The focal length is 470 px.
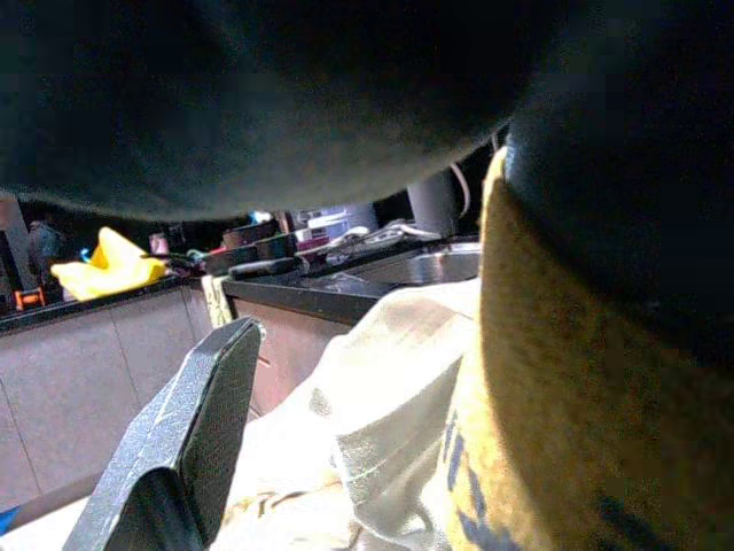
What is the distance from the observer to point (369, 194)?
8.4 cm

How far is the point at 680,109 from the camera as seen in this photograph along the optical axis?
4.5cm

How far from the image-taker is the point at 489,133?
73mm

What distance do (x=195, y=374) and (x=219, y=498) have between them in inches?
0.85

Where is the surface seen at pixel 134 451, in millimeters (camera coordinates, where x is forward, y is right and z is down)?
(70, -36, 27)

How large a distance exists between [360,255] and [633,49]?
0.918 m

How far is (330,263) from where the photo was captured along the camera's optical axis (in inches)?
38.46

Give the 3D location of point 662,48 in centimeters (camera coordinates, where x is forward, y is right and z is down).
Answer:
(4.3, 2.7, -2.1)

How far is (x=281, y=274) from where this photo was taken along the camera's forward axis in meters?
1.071

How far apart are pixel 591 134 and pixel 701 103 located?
11 mm

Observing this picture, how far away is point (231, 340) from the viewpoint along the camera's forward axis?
0.096 meters

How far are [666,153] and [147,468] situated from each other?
77 mm

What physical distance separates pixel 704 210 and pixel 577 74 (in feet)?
0.065

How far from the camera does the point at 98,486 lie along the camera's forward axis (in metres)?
0.066

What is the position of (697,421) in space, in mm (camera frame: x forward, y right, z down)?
(57, 39, 18)

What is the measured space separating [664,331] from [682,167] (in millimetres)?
21

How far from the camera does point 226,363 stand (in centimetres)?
8.8

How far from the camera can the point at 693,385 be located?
5.6 centimetres
